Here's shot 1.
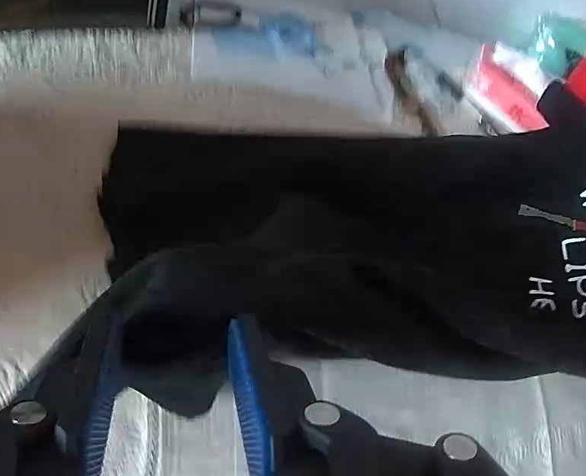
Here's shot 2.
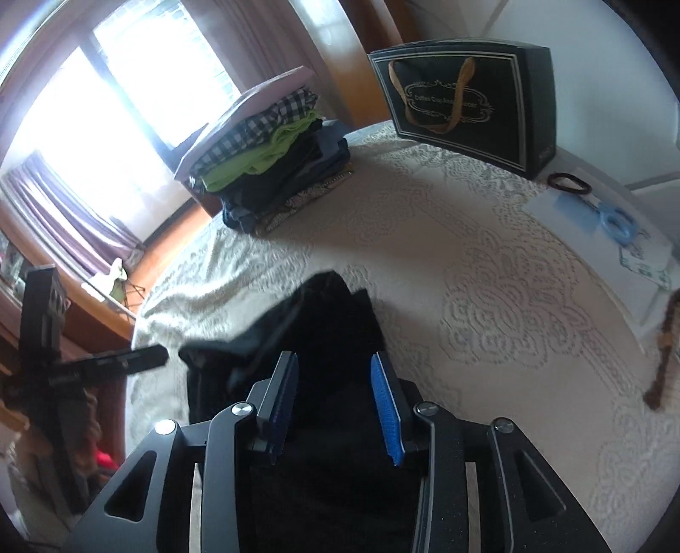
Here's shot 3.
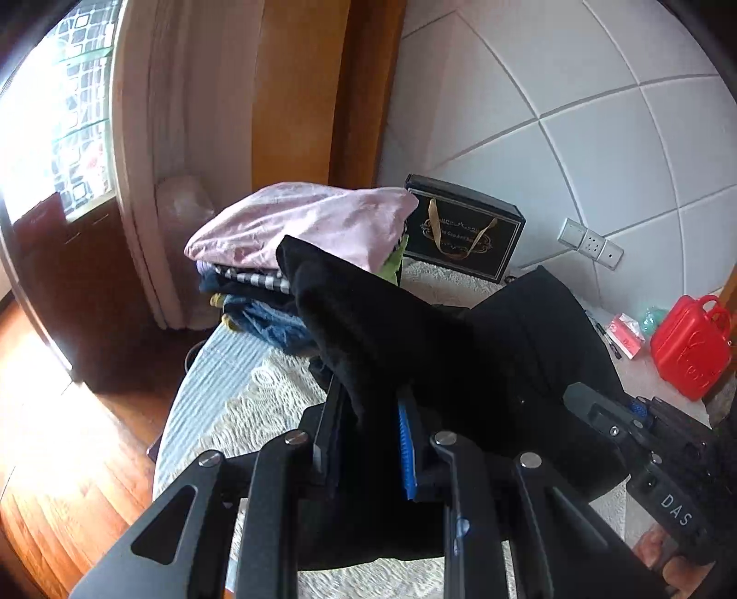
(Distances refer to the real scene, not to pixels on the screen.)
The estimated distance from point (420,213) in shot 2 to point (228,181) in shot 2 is 9.6 inches.
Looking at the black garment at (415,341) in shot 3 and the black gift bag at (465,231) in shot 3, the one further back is the black gift bag.
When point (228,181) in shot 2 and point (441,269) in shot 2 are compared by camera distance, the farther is point (228,181) in shot 2.
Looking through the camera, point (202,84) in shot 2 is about 40.5 inches away.
